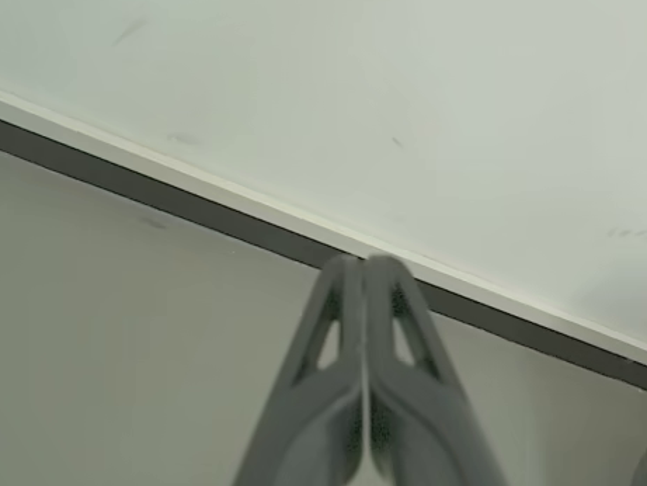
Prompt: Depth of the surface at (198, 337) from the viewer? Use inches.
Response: Roughly 26.7 in

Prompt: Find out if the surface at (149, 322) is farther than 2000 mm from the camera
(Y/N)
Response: N

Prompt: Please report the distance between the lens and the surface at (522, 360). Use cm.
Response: Roughly 85.2 cm

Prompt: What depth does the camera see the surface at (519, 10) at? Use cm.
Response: Roughly 59.3 cm

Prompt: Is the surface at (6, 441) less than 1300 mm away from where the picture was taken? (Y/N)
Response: Y

